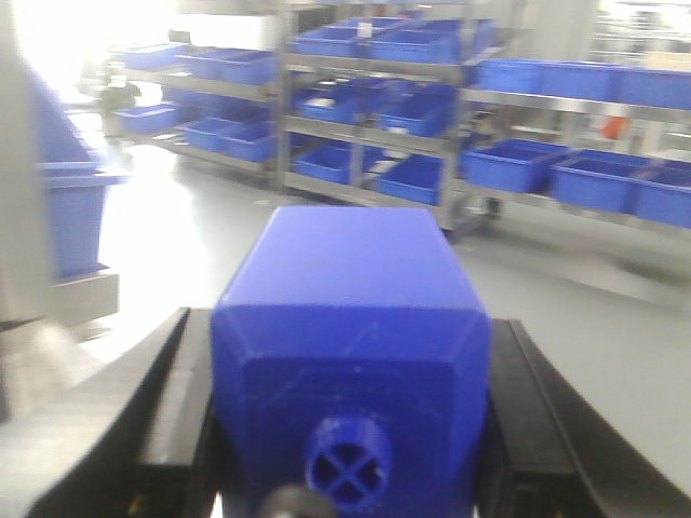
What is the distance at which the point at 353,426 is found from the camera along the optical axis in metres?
0.081

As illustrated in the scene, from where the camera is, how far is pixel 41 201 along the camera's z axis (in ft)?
1.897

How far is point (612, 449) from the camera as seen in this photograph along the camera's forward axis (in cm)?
7.7

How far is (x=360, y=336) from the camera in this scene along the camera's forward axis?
82mm

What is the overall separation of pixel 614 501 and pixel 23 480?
7.1 cm

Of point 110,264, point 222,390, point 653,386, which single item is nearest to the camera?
point 222,390

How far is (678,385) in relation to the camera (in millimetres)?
2013

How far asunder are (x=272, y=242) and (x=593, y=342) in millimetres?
2471

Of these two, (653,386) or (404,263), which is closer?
(404,263)

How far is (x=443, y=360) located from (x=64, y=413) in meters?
0.055

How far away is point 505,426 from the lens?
8.3 cm

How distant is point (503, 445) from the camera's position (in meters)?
0.079

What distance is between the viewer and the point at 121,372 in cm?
8.9

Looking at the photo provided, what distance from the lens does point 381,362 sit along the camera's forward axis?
0.263 ft

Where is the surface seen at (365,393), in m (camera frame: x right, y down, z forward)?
(0.005, 0.024, 0.082)

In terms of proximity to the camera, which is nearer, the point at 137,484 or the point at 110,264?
the point at 137,484

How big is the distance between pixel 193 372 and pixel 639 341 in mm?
2592

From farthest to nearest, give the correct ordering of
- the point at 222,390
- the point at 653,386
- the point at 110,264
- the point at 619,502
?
the point at 653,386
the point at 110,264
the point at 222,390
the point at 619,502

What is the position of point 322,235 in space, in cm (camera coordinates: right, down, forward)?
(-0.2, 0.0, 11.3)

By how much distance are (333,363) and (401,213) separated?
0.064 m

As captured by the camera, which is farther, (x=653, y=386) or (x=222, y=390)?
(x=653, y=386)

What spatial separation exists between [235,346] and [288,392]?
0.011 metres

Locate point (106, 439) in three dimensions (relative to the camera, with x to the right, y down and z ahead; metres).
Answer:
(-0.030, 0.027, 0.072)
